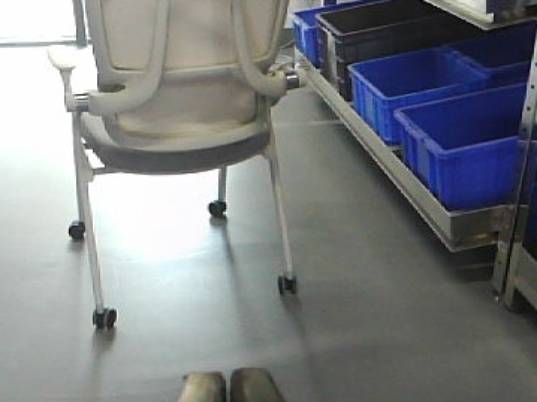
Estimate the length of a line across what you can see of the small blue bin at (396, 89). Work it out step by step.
True size ≈ 35.9 cm
Opposite edges: (359, 115), (451, 54)
Apparent size = √((451 - 359)² + (115 - 54)²) = 110 px
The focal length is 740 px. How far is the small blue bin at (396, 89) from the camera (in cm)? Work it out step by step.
Distance = focal length · true size / apparent size = 740 · 35.9 / 110 = 241.5 cm
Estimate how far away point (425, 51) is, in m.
2.50
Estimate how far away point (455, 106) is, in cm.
207.1
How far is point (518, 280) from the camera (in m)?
1.76
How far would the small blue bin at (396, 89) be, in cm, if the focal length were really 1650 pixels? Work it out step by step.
Distance = focal length · true size / apparent size = 1650 · 35.9 / 110 = 538.5 cm
